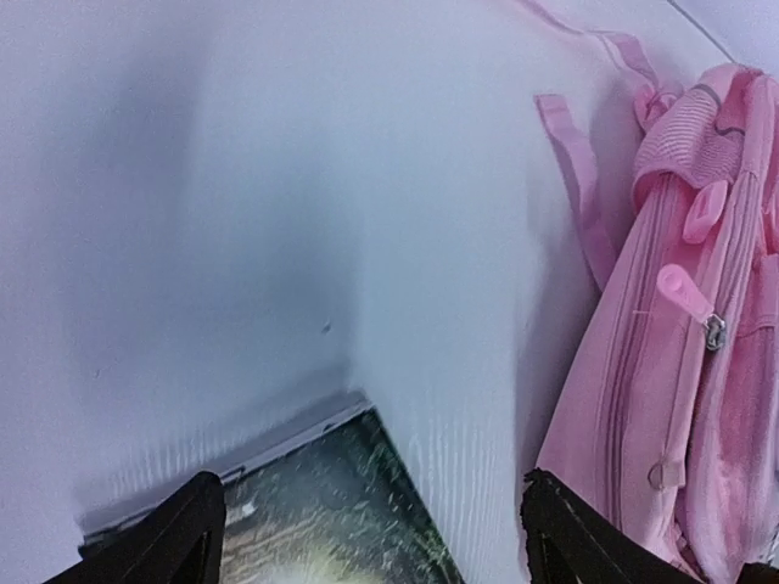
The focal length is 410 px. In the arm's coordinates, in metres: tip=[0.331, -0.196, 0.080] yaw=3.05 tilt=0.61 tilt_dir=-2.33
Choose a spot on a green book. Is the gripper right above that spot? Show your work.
Green book: at (347, 517)
Going straight down, the gripper lands at: (305, 412)
Offset right in the image ≈ 0.013 m
Offset up in the image ≈ -0.047 m
Image right, in the arm's axes = (cos(yaw), sin(yaw)) = (cos(3.05), sin(3.05)) = (-0.996, 0.091)
Image up, in the arm's axes = (-sin(yaw), cos(yaw)) = (-0.091, -0.996)
Move = offset right × image right + offset up × image up = 0.013 × (-0.996, 0.091) + (-0.047) × (-0.091, -0.996) = (-0.009, 0.048) m
Target = tip + move = (0.331, -0.196) + (-0.009, 0.048) = (0.322, -0.148) m
Length of the move = √((-0.009)² + 0.048²) = 0.049 m
Lined up (within 0.02 m)? 0.049 ≥ 0.02, so no
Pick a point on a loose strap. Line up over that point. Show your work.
Loose strap: at (572, 170)
Going straight down, the gripper lands at: (305, 412)
Offset right in the image ≈ 0.155 m
Offset up in the image ≈ 0.123 m
Image right, in the arm's axes = (cos(yaw), sin(yaw)) = (cos(3.05), sin(3.05)) = (-0.996, 0.091)
Image up, in the arm's axes = (-sin(yaw), cos(yaw)) = (-0.091, -0.996)
Move = offset right × image right + offset up × image up = 0.155 × (-0.996, 0.091) + 0.123 × (-0.091, -0.996) = (-0.166, -0.108) m
Target = tip + move = (0.331, -0.196) + (-0.166, -0.108) = (0.165, -0.304) m
Length of the move = √((-0.166)² + (-0.108)²) = 0.198 m
Lined up to begin with (within 0.02 m)? 0.198 ≥ 0.02, so no
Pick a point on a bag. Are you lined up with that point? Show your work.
Bag: at (682, 414)
Going straight down, the gripper lands at: (305, 412)
Offset right in the image ≈ 0.135 m
Offset up in the image ≈ -0.002 m
Image right, in the arm's axes = (cos(yaw), sin(yaw)) = (cos(3.05), sin(3.05)) = (-0.996, 0.091)
Image up, in the arm's axes = (-sin(yaw), cos(yaw)) = (-0.091, -0.996)
Move = offset right × image right + offset up × image up = 0.135 × (-0.996, 0.091) + (-0.002) × (-0.091, -0.996) = (-0.134, 0.014) m
Target = tip + move = (0.331, -0.196) + (-0.134, 0.014) = (0.197, -0.182) m
Length of the move = √((-0.134)² + 0.014²) = 0.135 m
Lined up (within 0.02 m)? 0.135 ≥ 0.02, so no
